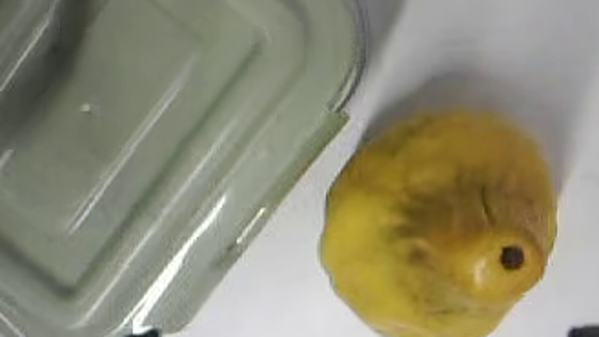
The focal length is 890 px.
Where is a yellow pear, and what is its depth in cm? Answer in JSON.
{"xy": [441, 214], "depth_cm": 24.5}
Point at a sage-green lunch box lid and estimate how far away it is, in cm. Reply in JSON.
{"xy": [170, 71], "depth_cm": 25.1}
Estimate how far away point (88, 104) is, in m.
0.253
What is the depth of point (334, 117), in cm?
25.2
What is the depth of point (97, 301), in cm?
26.3
